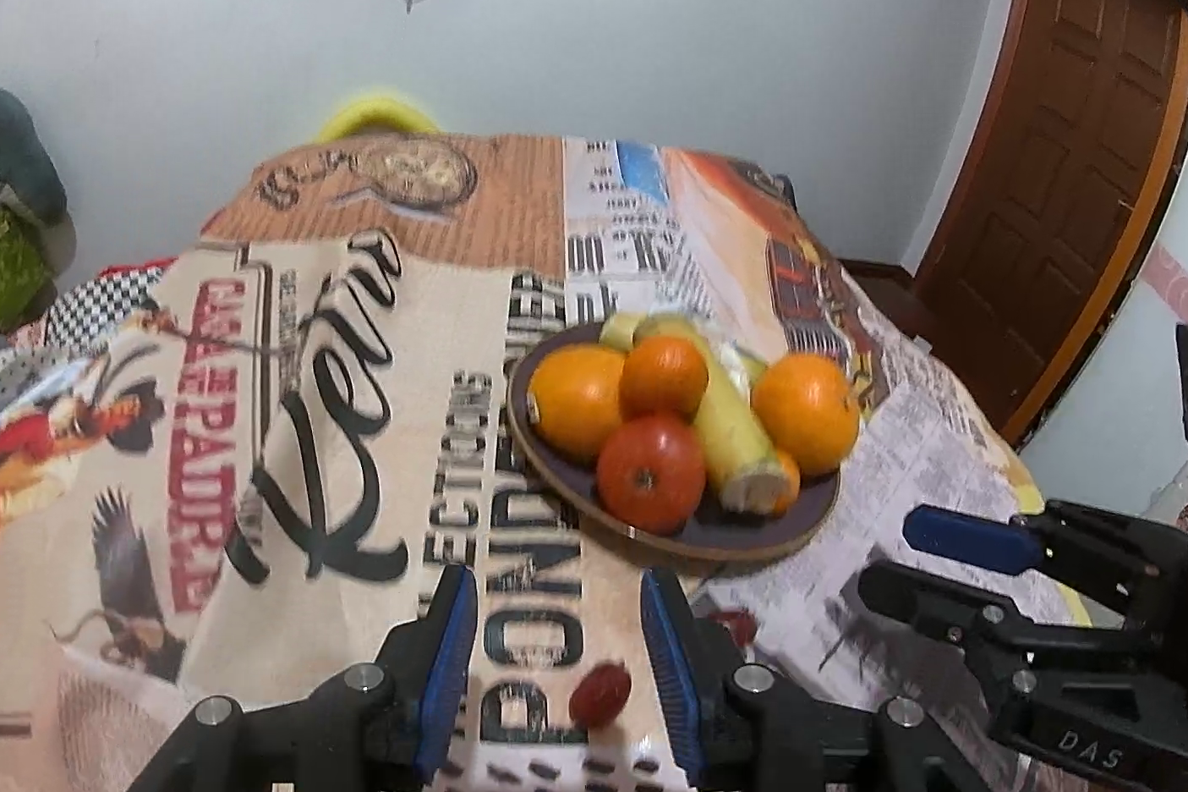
How far back from the lens is the dark round plate (centimetres)? Number only.
23.5
How wide does the tomato seen at (652, 464) measure (centimetres)? Number only.
4.6
Estimate the camera's range to the tomato seen at (652, 464). Report lengths in centimetres. Number only.
20.5
